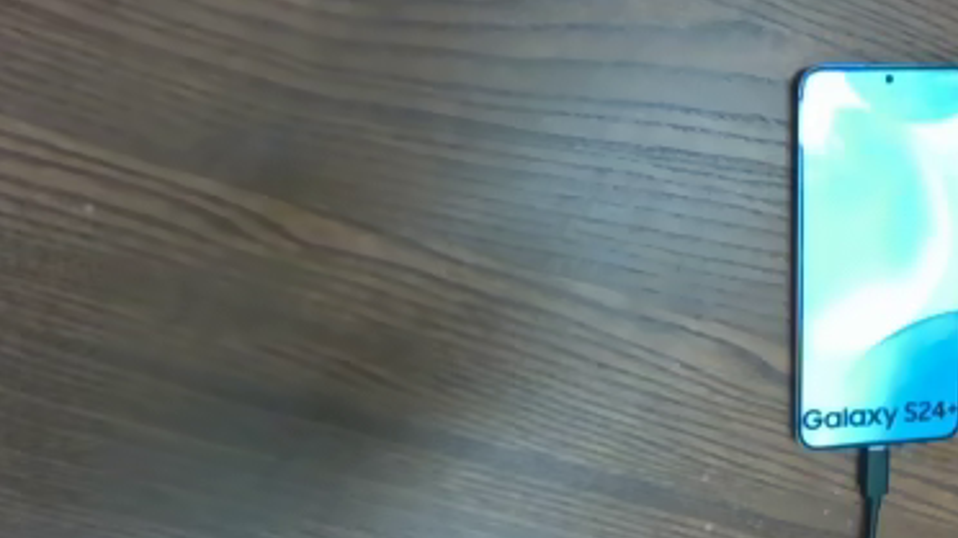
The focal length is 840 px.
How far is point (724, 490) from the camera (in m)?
0.36
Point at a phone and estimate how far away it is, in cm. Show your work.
Position in the image: (887, 114)
Edges: (884, 65), (884, 444)
Size in the image = 444 - 65 = 379 px
Actual size ≈ 15.7 cm
Depth = focal length * actual size / size in the image = 840 * 15.7 / 379 = 34.8 cm
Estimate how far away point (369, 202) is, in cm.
31.8
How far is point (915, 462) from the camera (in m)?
0.37
